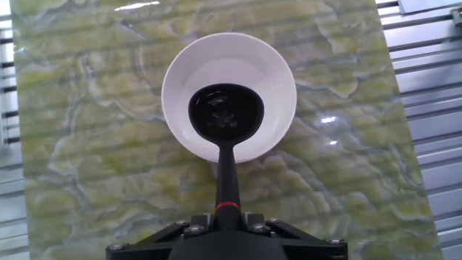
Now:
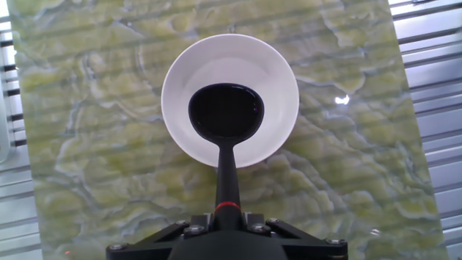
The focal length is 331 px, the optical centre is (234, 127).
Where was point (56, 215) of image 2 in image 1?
[47, 214]
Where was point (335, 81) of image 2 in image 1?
[329, 85]
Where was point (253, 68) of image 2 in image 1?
[251, 70]
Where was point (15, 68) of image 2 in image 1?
[13, 65]
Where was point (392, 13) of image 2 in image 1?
[382, 23]
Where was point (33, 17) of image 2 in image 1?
[35, 16]
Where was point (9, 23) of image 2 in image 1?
[10, 21]
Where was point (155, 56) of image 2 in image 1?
[155, 57]
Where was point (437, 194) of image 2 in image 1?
[430, 196]
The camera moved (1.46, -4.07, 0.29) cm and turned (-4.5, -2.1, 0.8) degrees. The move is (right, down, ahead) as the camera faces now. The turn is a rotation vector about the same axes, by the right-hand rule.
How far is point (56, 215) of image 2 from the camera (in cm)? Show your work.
Match in image 1: (47, 214)
Lens distortion: small
Corrected for the turn = (47, 214) rotated by (4.5, 2.1, -0.8) degrees = (67, 188)
Shift in y = 188 - 215 = -27 px
Pixels from centre = 188 - 127 = 61 px
Depth = (focal length * move down - pixels from centre * move ahead) / shift = (331 * (-4.07) - 61 * 0.29) / (-27) = (-1347.17 - 17.69) / (-27) = -1364.86 / (-27) = 50.6 cm
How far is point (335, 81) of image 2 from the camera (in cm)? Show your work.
Match in image 1: (329, 85)
Lens distortion: small
Corrected for the turn = (329, 85) rotated by (4.5, 2.1, -0.8) degrees = (343, 56)
Shift in y = 56 - 81 = -25 px
Pixels from centre = 56 - 127 = -71 px
Depth = (focal length * move down - pixels from centre * move ahead) / shift = (331 * (-4.07) - (-71) * 0.29) / (-25) = (-1347.17 - (-20.59)) / (-25) = -1326.58 / (-25) = 53.1 cm
